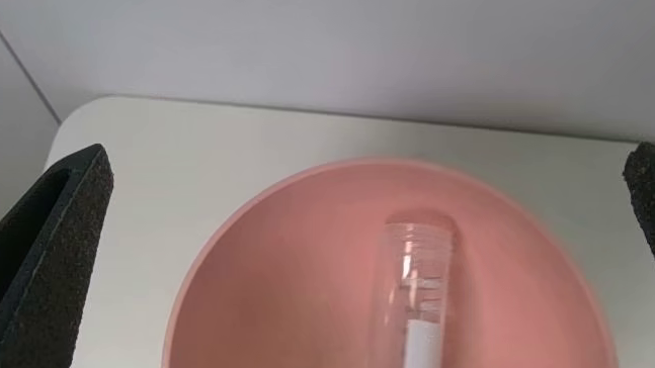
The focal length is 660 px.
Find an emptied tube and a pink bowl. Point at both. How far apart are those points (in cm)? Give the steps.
Emptied tube: at (410, 307), depth ≈ 26.1 cm
Pink bowl: at (266, 340), depth ≈ 27.6 cm
Difference in the image plane ≈ 6.1 cm
Depth difference = 27.6 - 26.1 = 1.5 cm
Distance = sqrt(difference in the image plane^2 + depth difference^2) = sqrt(6.1^2 + 1.5^2) = 6.3 cm
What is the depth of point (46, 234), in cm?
9.2
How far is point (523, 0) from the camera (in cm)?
25.7
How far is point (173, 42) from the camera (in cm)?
30.1
